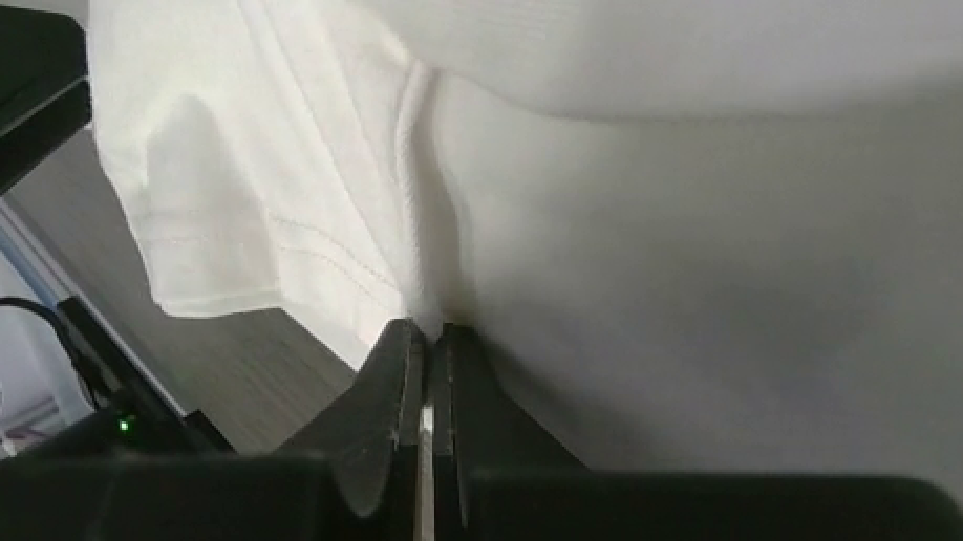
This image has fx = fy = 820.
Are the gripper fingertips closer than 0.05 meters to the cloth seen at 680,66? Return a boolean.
False
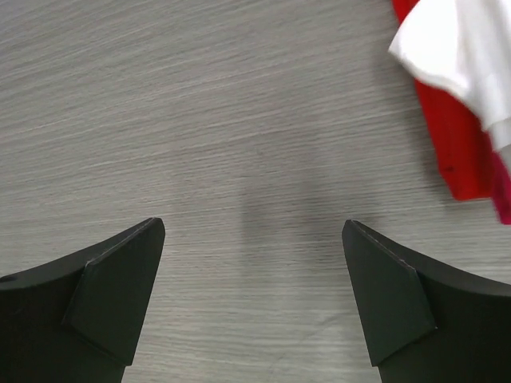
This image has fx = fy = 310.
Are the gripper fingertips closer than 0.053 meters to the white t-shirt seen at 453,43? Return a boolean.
False
